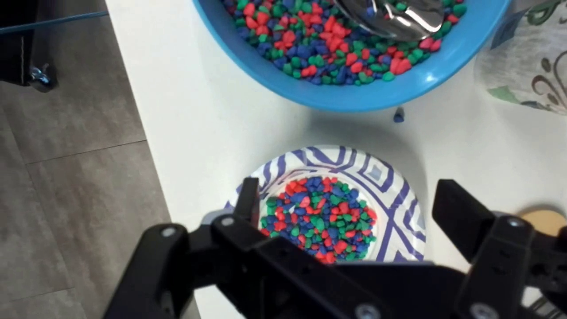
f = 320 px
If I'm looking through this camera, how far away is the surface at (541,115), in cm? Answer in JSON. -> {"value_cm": 25.8}
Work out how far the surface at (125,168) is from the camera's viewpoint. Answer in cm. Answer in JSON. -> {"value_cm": 108.9}
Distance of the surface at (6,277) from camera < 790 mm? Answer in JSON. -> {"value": false}
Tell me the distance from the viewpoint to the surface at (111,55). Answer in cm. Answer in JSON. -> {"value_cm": 100.7}
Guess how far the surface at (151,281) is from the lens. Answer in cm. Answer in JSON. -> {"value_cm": 8.7}
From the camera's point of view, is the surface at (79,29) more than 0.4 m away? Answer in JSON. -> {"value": true}
